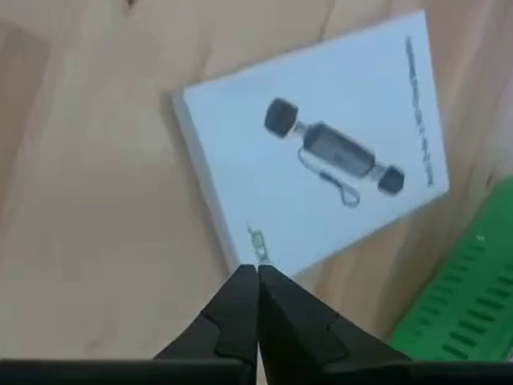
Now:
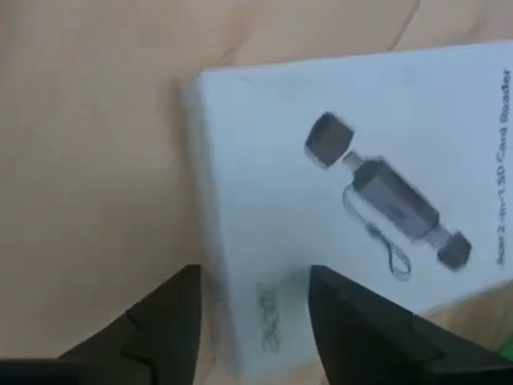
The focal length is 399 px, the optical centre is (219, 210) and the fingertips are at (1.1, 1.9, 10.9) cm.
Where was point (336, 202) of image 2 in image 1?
[294, 160]
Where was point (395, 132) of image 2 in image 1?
[330, 103]
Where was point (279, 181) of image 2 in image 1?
[253, 153]
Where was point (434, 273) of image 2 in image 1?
[377, 199]
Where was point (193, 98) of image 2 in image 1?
[182, 109]
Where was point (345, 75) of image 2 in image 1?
[285, 70]
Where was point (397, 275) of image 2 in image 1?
[349, 205]
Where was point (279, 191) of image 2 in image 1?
[255, 160]
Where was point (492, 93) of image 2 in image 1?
[398, 59]
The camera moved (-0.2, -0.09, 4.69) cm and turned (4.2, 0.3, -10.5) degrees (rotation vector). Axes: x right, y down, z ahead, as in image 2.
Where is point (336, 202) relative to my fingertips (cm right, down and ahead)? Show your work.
Same point in image 1: (294, 160)
Lens distortion: small
With the camera's turn undone = (294, 160) rotated by (-4.2, -0.3, 10.5) degrees = (297, 204)
Disparity in x = 297 - 336 = -39 px
Pixels from centre = 297 - 219 = 78 px
Depth = (focal length · move right - pixels from centre · move ahead) / disparity = (399 · (-0.2) - 78 · 4.69) / (-39) = (-79.8 - 365.82) / (-39) = -445.62 / (-39) = 11.4 cm
Right of the camera = (x - centre x) · depth / focal length = (336 - 219) · 11.4 / 399 = 3.3 cm
Down from the camera = (y - centre y) · depth / focal length = (202 - 210) · 11.4 / 399 = -0.2 cm
Offset = (right, down, depth) - fingertips = (3.3, -0.2, 11.4) - (1.1, 1.9, 10.9) = (2.2, -2.1, 0.5) cm
If I closed now, would that point be between the fingertips? maybe
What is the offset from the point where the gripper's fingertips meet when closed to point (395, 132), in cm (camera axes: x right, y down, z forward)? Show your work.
Same point in image 1: (330, 103)
Lens distortion: small
With the camera's turn undone = (330, 103) rotated by (-4.2, -0.3, 10.5) degrees = (341, 155)
Disparity in x = 341 - 395 = -54 px
Pixels from centre = 341 - 219 = 122 px
Depth = (focal length · move right - pixels from centre · move ahead) / disparity = (399 · (-0.2) - 122 · 4.69) / (-54) = (-79.8 - 572.18) / (-54) = -651.98 / (-54) = 12.1 cm
Right of the camera = (x - centre x) · depth / focal length = (395 - 219) · 12.1 / 399 = 5.3 cm
Down from the camera = (y - centre y) · depth / focal length = (132 - 210) · 12.1 / 399 = -2.4 cm
Offset = (right, down, depth) - fingertips = (5.3, -2.4, 12.1) - (1.1, 1.9, 10.9) = (4.2, -4.3, 1.2) cm
If I closed now, would that point be between the fingertips? no
